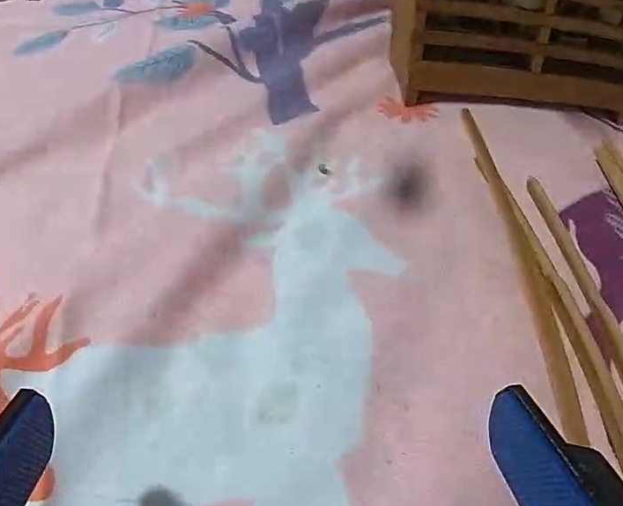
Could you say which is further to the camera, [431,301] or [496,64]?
[496,64]

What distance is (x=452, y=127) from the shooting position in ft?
0.835

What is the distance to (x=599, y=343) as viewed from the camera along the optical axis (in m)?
0.171

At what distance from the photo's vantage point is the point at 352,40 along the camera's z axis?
308 millimetres

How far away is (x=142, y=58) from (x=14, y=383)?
0.686 feet

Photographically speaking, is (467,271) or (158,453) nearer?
(158,453)

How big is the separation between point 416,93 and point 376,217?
0.308ft

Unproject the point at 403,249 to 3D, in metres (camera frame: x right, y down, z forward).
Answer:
(0.034, -0.001, 0.198)

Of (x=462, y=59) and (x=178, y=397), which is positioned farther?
(x=462, y=59)

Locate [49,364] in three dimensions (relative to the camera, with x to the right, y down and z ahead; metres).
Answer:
(-0.083, 0.036, 0.156)

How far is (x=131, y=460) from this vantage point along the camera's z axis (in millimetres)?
138

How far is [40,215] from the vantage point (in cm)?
20.1

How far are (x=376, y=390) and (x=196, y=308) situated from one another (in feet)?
0.212

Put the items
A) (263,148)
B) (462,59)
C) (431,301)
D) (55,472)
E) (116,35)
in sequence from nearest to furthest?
(55,472) < (431,301) < (263,148) < (462,59) < (116,35)

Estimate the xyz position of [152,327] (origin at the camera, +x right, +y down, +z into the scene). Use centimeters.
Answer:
(-5.1, 2.4, 16.9)

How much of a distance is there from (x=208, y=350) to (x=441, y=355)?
2.90 inches

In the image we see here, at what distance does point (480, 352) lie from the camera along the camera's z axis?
16.9 centimetres

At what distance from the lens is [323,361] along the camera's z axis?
165 millimetres

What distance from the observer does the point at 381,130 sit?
0.816 feet

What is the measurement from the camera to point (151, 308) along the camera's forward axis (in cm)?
17.4

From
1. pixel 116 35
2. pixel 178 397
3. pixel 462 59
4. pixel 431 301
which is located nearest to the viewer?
pixel 178 397

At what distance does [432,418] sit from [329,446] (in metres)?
0.032

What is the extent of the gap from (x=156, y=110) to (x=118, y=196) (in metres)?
0.060
